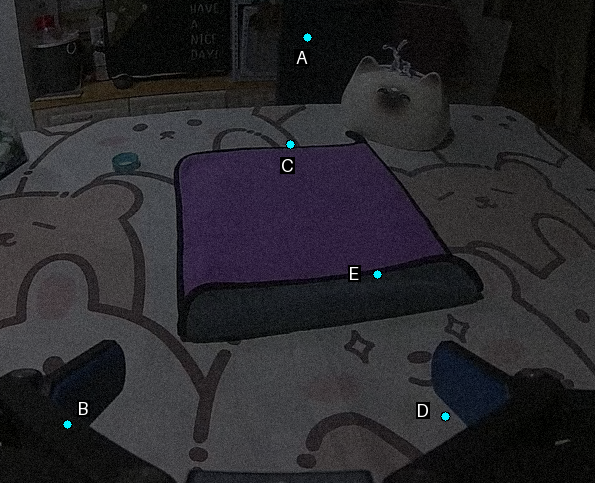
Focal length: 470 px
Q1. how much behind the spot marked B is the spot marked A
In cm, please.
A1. 122.8

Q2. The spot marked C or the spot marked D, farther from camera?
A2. spot marked C

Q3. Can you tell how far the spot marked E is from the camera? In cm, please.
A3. 46.4

